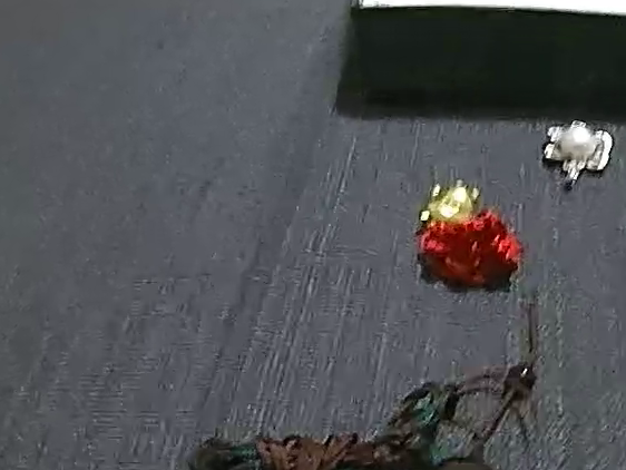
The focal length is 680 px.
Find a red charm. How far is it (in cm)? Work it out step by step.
Pixel: (478, 250)
Opposite edges: (424, 262), (518, 241)
Apparent span = √((518 - 424)² + (262 - 241)²) = 96 px
Actual span ≈ 2.4 cm
Depth = focal length · actual span / apparent span = 680 · 2.4 / 96 = 17.0 cm
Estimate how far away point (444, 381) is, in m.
0.150
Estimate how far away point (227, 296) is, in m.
0.167
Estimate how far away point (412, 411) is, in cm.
14.4
